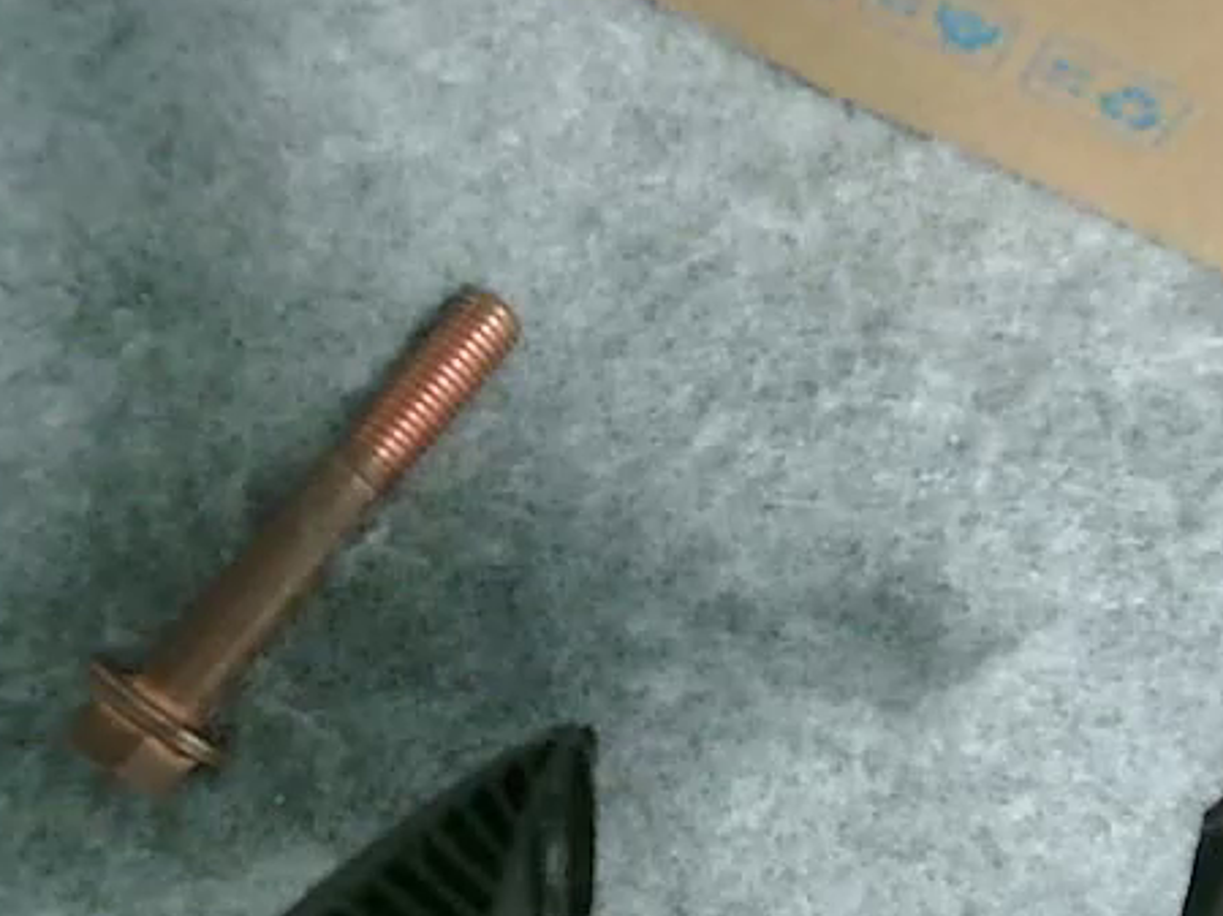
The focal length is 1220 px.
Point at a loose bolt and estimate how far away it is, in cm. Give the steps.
Position in the image: (289, 547)
Opposite edges: (104, 765), (514, 342)
Span in the image = sqrt((514 - 104)^2 + (765 - 342)^2) = 589 px
Real span ≈ 7.2 cm
Distance from the camera = focal length * real span / span in the image = 1220 * 7.2 / 589 = 14.9 cm
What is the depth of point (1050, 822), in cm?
15.7
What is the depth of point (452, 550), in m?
0.158
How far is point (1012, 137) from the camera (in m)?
0.165
